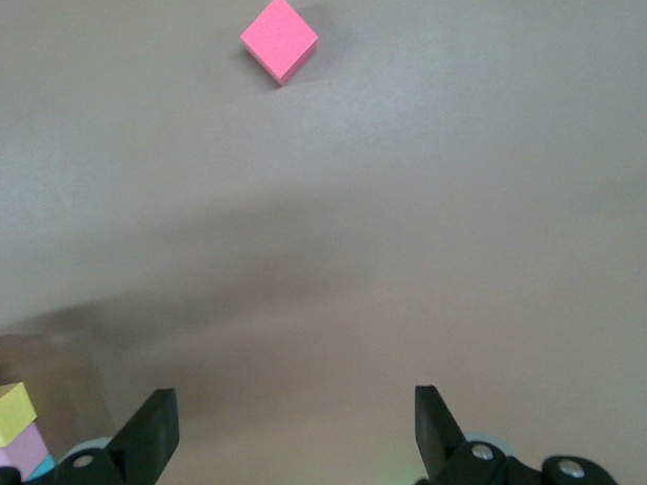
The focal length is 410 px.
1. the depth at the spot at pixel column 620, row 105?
Estimated at 507 millimetres.
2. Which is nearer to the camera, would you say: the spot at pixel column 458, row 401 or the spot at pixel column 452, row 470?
The spot at pixel column 452, row 470 is nearer the lens.
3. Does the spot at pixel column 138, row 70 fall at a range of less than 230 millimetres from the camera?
No.
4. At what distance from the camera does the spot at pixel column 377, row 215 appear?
About 532 millimetres from the camera.
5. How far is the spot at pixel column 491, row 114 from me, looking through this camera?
Looks like 506 millimetres.
